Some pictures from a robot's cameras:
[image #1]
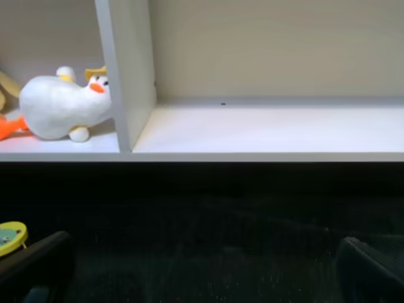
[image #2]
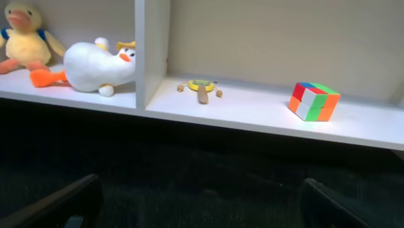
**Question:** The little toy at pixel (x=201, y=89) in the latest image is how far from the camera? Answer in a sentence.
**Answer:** Seen from the camera, the little toy at pixel (x=201, y=89) in the latest image lies at a depth of 38.0 cm.

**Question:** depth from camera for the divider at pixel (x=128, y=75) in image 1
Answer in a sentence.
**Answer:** The photo places the divider at pixel (x=128, y=75) in image 1 at a depth of 30.9 cm.

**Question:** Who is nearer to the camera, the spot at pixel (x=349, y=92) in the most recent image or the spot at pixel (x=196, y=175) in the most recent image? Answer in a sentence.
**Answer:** Depth-wise, of the spot at pixel (x=349, y=92) in the most recent image and the spot at pixel (x=196, y=175) in the most recent image, the nearer is the spot at pixel (x=196, y=175) in the most recent image.

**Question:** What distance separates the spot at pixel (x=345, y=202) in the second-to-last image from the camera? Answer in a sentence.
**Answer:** The spot at pixel (x=345, y=202) in the second-to-last image appears at a camera distance of 36.1 cm.

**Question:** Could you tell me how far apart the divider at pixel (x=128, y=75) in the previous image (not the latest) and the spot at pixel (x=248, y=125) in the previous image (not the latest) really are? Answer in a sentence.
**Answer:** The Euclidean distance from the divider at pixel (x=128, y=75) in the previous image (not the latest) to the spot at pixel (x=248, y=125) in the previous image (not the latest) measures 16.8 cm.

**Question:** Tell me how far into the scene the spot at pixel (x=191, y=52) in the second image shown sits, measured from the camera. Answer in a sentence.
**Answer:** The camera's distance to the spot at pixel (x=191, y=52) in the second image shown comes out to 45.4 cm.

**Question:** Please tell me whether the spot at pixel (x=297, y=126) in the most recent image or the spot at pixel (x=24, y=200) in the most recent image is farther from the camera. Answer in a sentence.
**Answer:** Between the spot at pixel (x=297, y=126) in the most recent image and the spot at pixel (x=24, y=200) in the most recent image, the one lying at greater depth is the spot at pixel (x=297, y=126) in the most recent image.

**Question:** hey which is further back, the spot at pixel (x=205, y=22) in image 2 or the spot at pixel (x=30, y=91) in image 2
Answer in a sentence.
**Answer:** Of the spot at pixel (x=205, y=22) in image 2 and the spot at pixel (x=30, y=91) in image 2, the camera is farther from the spot at pixel (x=205, y=22) in image 2.

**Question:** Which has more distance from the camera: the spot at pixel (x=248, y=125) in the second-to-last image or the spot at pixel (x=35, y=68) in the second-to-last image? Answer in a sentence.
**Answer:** Comparing the spot at pixel (x=248, y=125) in the second-to-last image and the spot at pixel (x=35, y=68) in the second-to-last image, the more distant object is the spot at pixel (x=35, y=68) in the second-to-last image.

